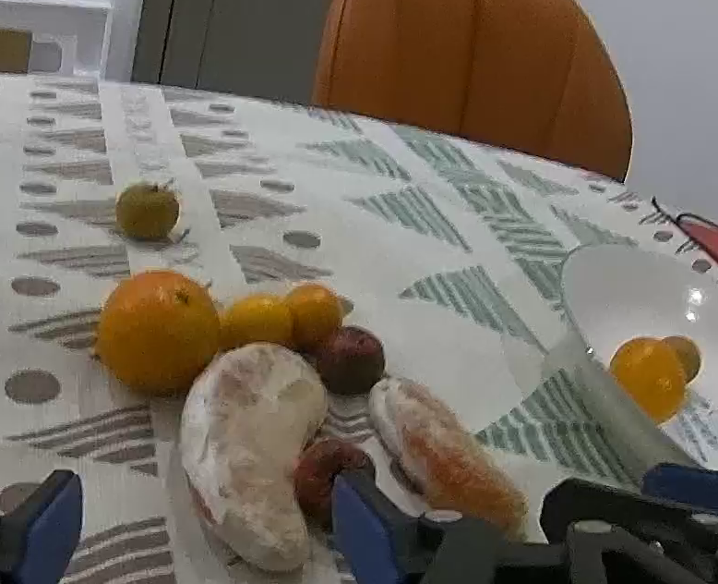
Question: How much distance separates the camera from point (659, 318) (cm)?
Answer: Roughly 36.4 cm from the viewpoint.

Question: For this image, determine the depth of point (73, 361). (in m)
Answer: 0.216 m from the camera.

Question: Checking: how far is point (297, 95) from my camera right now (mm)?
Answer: Roughly 1724 mm.

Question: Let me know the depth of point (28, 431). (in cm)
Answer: 18.7 cm, roughly.

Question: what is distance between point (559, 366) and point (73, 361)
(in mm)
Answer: approx 213 mm

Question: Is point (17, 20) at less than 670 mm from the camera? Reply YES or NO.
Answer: NO.

